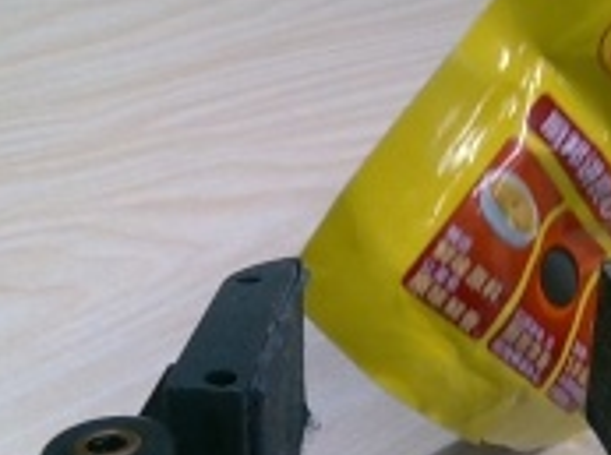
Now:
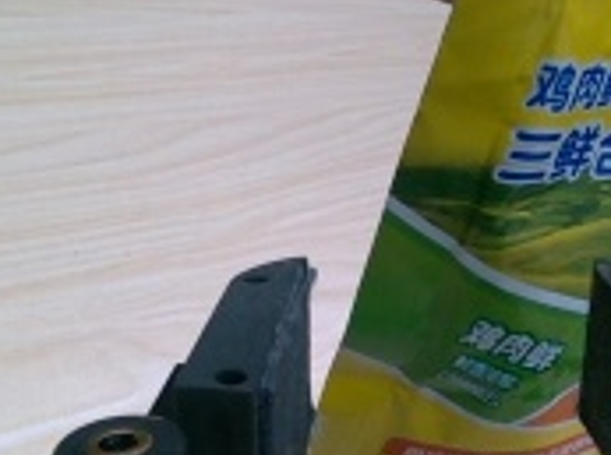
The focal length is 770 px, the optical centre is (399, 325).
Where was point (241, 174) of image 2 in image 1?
[114, 65]
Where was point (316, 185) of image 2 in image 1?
[210, 75]
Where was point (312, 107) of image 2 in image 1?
out of view
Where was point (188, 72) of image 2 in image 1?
out of view
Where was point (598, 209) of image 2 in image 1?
moved
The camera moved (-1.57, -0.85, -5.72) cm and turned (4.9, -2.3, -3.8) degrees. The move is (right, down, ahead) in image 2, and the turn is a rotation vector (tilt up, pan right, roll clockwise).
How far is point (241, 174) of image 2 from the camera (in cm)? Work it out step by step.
In image 1: (114, 65)
Lens distortion: small
Without the rotation = (114, 65) rotated by (-4.9, 2.3, 3.8) degrees = (170, 123)
Parallax in x = 170 - 241 = -71 px
Pixels from centre = 170 - 399 = -229 px
Depth = (focal length · move right - pixels from centre · move ahead) / parallax = (770 · (-1.57) - (-229) · (-5.72)) / (-71) = (-1208.9 - 1309.88) / (-71) = -2518.78 / (-71) = 35.5 cm
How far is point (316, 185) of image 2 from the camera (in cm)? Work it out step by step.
In image 1: (210, 75)
Lens distortion: small
Without the rotation = (210, 75) rotated by (-4.9, 2.3, 3.8) degrees = (261, 137)
Parallax in x = 261 - 316 = -55 px
Pixels from centre = 261 - 399 = -138 px
Depth = (focal length · move right - pixels from centre · move ahead) / parallax = (770 · (-1.57) - (-138) · (-5.72)) / (-55) = (-1208.9 - 789.36) / (-55) = -1998.26 / (-55) = 36.3 cm
